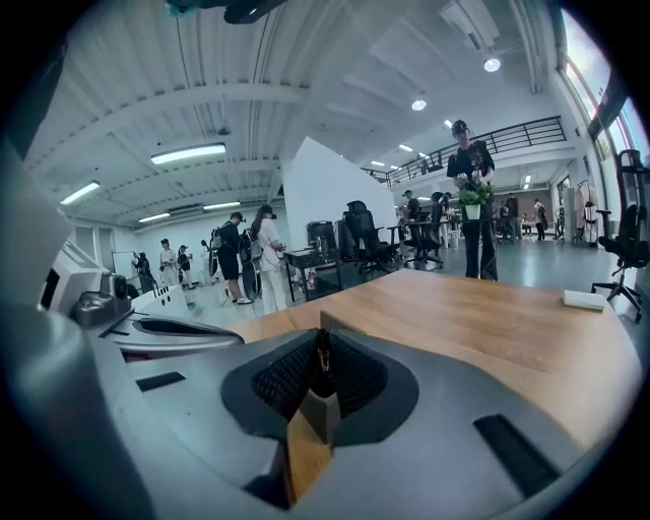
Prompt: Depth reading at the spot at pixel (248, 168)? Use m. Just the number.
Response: 2.7

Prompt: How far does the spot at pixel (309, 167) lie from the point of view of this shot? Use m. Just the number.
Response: 3.2

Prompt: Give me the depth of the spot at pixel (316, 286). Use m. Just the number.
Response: 1.9

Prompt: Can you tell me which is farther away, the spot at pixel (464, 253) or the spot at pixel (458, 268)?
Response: spot at pixel (464, 253)

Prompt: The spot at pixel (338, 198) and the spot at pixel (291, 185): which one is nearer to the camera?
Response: spot at pixel (291, 185)

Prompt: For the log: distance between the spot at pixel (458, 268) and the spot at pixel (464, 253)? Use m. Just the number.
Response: 1.2

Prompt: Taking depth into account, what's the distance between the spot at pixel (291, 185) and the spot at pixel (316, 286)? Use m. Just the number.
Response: 2.2

